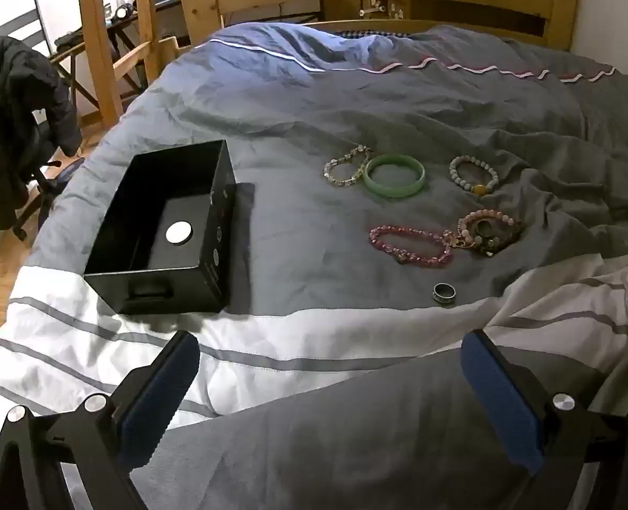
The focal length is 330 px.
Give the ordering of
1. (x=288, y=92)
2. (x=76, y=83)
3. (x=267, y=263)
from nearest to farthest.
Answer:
(x=267, y=263) → (x=288, y=92) → (x=76, y=83)

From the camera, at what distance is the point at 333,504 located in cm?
13.0

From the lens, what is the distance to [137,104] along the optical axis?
42.0 cm

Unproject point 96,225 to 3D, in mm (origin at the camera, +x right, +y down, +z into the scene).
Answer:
(-252, -32, 318)

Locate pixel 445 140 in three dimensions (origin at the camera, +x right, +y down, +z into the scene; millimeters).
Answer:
(166, -146, 374)

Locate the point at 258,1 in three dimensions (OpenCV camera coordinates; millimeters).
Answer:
(-158, -661, 661)

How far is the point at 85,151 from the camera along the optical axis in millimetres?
1657

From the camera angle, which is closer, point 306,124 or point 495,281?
point 495,281

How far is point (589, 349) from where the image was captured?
0.569 feet

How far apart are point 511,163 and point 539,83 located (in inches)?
12.03

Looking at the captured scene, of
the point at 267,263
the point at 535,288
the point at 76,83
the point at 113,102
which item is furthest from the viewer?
the point at 76,83

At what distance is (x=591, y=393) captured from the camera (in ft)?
0.521

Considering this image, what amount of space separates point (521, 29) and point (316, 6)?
4.136ft

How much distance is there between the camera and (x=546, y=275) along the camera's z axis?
233mm

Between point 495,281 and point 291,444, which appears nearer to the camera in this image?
point 291,444

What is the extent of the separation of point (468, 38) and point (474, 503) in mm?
768

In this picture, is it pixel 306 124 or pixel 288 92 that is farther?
pixel 288 92

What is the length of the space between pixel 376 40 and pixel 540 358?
26.91 inches

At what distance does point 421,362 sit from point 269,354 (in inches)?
4.49

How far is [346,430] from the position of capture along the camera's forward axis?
0.512ft

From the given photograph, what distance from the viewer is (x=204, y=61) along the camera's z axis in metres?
0.471

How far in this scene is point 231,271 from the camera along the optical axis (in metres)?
0.302

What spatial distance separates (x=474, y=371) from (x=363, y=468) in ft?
0.288
